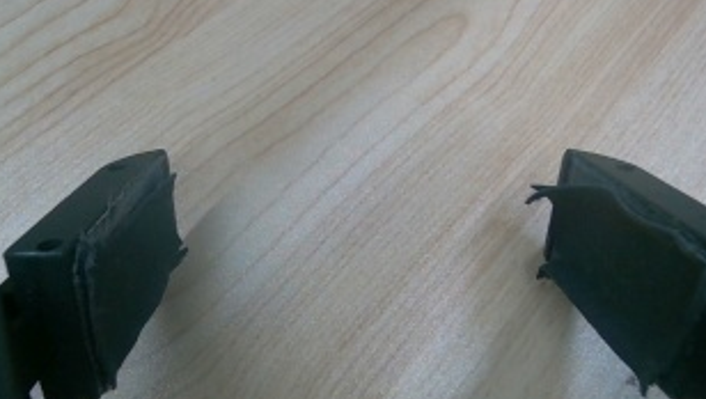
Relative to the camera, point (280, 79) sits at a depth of 12.5 cm.
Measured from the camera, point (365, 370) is 10.0 cm away.
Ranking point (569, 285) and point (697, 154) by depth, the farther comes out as point (697, 154).
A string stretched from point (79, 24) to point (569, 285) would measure 13.4 cm.
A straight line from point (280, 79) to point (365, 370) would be 7.2 cm long.
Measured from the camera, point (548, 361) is 10.3 cm away.
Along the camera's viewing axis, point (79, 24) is 12.8 cm out.
